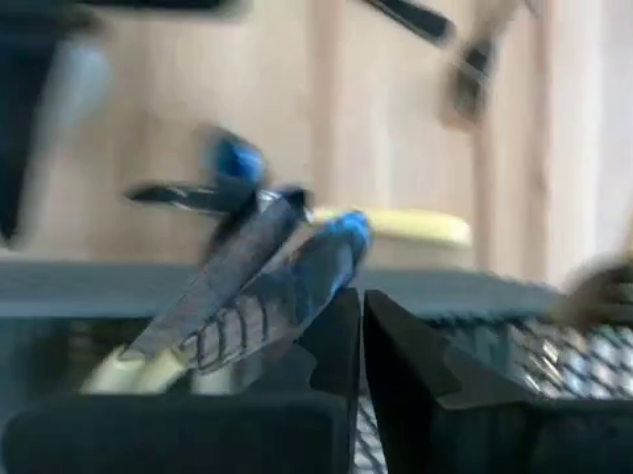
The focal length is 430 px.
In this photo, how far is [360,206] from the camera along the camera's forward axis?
11.03 inches

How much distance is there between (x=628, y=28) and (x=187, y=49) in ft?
1.059

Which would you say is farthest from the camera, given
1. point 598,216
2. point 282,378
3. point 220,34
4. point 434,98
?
point 598,216

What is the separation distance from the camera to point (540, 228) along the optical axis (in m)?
0.312

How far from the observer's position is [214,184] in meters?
0.258

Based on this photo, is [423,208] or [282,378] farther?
[423,208]

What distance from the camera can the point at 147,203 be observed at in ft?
0.822

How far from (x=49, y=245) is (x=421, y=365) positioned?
0.240 metres

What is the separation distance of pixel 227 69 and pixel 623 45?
296 mm

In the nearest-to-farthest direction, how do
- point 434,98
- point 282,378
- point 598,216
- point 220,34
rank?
point 282,378 → point 220,34 → point 434,98 → point 598,216

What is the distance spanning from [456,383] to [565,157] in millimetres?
311

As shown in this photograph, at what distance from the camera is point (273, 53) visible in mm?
261

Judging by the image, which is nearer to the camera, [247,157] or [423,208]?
[247,157]

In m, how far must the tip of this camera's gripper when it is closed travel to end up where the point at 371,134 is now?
0.191

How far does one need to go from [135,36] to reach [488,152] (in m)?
0.237

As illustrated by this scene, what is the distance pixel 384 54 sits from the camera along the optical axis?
0.909 feet

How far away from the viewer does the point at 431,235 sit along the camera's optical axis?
293 mm

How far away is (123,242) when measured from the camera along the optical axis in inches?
9.81

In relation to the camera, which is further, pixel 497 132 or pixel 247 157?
pixel 497 132

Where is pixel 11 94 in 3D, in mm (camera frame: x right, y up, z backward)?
(-80, 37, -112)

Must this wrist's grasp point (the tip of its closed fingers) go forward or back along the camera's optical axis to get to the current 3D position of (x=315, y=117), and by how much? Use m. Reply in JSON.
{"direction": "forward", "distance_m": 0.161}

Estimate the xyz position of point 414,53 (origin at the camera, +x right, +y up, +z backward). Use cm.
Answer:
(6.5, 12.2, -28.2)

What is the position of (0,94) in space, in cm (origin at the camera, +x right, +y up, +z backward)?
(-8.2, 3.7, -11.1)

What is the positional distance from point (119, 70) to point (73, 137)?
46mm

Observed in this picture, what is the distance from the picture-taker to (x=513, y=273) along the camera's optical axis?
0.310 metres

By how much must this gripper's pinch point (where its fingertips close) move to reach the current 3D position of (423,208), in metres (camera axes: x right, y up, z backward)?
(0.061, 0.037, -0.181)

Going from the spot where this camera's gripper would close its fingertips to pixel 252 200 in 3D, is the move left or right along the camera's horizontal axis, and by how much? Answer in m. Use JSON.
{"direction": "left", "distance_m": 0.051}
